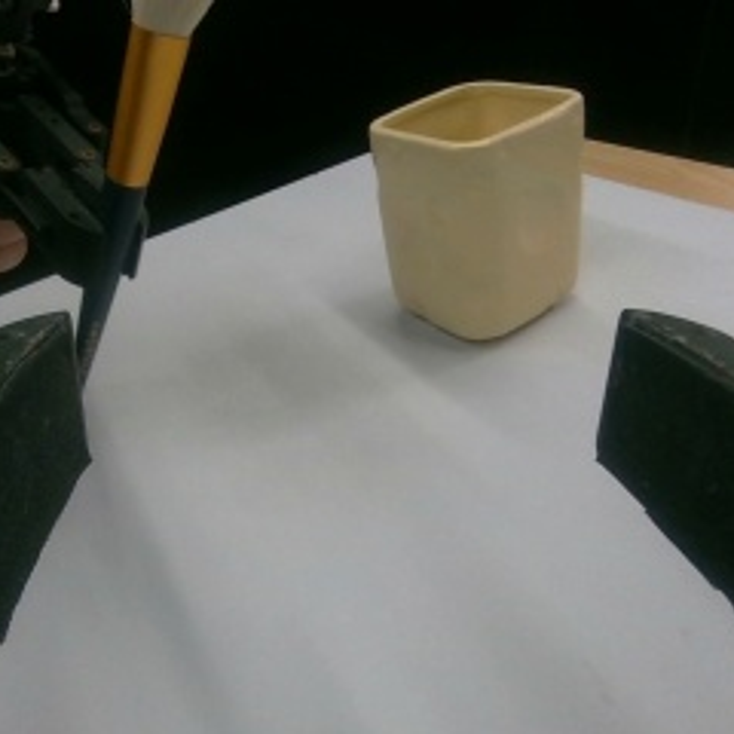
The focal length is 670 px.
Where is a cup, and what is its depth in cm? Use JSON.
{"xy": [475, 148], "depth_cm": 28.8}
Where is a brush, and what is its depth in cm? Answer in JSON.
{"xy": [145, 99], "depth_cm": 17.7}
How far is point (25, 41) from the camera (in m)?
0.269
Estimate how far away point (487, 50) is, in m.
1.008
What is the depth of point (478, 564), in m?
0.246
